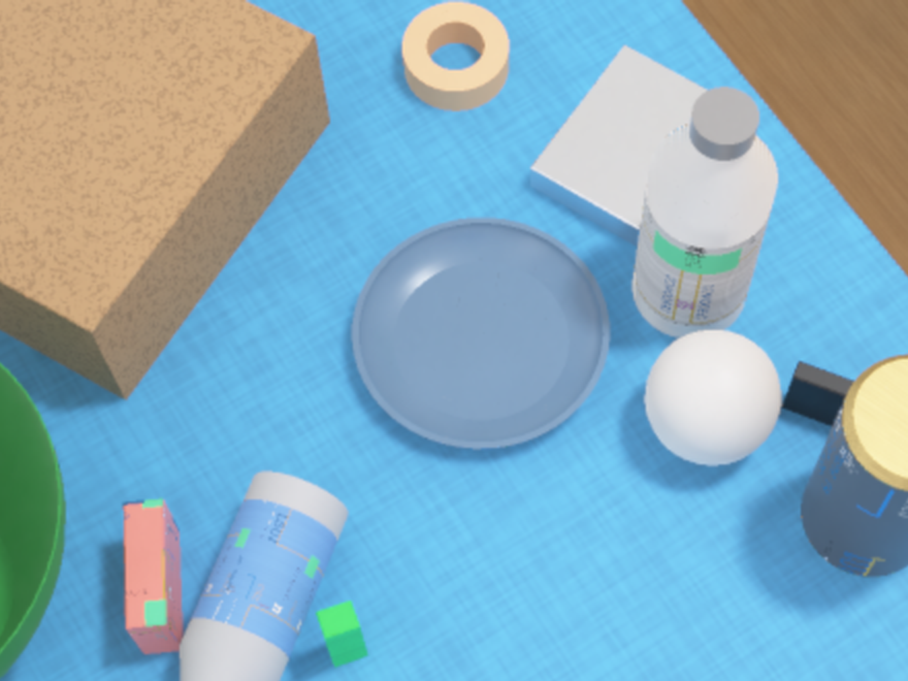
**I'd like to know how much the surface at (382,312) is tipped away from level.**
26 deg

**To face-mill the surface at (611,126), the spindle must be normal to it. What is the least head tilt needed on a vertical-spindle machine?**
0 deg

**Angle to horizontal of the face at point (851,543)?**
90 deg

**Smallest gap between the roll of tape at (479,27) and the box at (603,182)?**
47 mm

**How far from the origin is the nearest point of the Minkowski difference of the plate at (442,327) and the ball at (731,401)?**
28 mm

